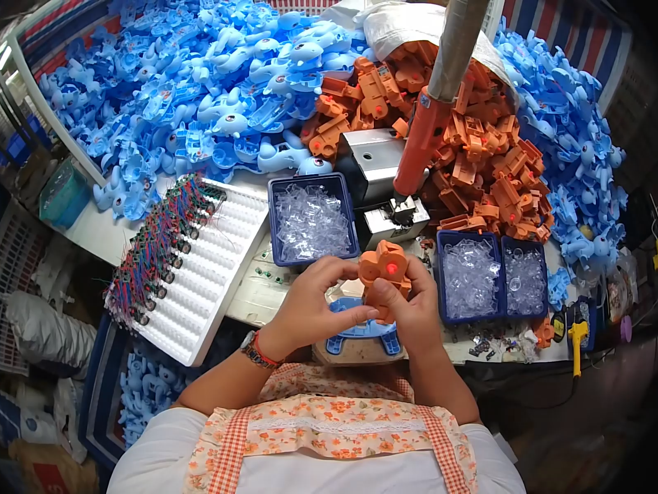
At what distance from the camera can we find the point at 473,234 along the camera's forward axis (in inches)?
17.01

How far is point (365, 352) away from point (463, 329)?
20.9 cm

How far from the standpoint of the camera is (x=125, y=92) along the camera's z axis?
539 mm

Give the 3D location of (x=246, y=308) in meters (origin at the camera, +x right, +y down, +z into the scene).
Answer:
(-0.143, 0.110, 0.422)

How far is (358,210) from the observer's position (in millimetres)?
427

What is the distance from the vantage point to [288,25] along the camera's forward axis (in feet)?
1.39

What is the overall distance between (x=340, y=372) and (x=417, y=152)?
36.7 cm

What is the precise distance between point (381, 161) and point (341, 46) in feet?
0.92

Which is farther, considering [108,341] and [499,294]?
[108,341]

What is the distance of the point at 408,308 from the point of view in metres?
0.25

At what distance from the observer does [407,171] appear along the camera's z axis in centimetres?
30.0

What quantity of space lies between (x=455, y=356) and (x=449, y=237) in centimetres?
22.3

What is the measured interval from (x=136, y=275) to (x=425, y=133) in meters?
0.51

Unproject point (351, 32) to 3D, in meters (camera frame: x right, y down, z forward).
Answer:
(0.075, -0.580, 0.503)

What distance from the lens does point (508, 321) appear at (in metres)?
0.43

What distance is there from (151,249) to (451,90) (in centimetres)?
51.6

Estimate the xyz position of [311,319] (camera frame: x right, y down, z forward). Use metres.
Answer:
(-0.018, 0.077, 0.262)

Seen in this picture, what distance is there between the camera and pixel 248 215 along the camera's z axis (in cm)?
47.7

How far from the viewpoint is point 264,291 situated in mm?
437
